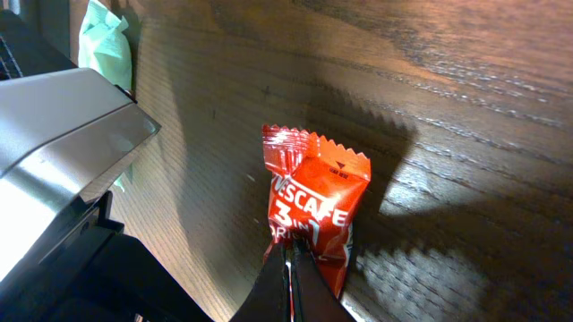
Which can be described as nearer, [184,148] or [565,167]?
[565,167]

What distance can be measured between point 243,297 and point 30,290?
77mm

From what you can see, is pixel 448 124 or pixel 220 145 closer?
pixel 448 124

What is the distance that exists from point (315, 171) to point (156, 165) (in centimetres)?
14.7

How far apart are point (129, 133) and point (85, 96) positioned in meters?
0.012

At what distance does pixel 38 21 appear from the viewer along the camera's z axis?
1.121 feet

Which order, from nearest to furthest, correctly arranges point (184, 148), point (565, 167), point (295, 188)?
point (565, 167)
point (295, 188)
point (184, 148)

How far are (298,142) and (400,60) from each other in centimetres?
3.4

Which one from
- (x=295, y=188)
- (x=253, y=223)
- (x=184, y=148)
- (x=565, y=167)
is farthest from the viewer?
(x=184, y=148)

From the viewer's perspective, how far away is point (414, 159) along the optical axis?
0.072 meters

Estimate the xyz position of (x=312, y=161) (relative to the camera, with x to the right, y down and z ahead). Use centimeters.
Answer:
(0.8, 0.0, 8.2)

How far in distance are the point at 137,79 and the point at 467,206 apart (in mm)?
212

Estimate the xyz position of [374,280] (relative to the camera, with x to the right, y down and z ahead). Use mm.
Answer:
(26, 35, 83)

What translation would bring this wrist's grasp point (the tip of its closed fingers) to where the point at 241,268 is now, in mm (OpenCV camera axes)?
(-19, 15, 37)

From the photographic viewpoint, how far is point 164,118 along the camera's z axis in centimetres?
17.8

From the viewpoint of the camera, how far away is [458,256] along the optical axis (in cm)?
6.7

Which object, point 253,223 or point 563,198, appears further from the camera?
point 253,223

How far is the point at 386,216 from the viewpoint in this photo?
7.9 cm

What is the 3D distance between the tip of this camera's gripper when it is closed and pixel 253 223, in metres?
0.030

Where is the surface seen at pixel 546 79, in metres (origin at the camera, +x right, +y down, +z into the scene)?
(0.049, -0.015, 0.054)

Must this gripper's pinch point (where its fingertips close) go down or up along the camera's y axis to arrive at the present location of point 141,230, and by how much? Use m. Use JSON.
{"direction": "down", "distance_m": 0.021}

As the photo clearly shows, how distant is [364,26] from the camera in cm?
7.9

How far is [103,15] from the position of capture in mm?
206

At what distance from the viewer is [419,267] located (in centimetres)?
7.3

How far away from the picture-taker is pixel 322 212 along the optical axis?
0.080 metres

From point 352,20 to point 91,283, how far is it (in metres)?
0.119

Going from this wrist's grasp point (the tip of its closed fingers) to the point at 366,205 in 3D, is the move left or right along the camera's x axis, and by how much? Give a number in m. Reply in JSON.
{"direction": "right", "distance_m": 0.024}
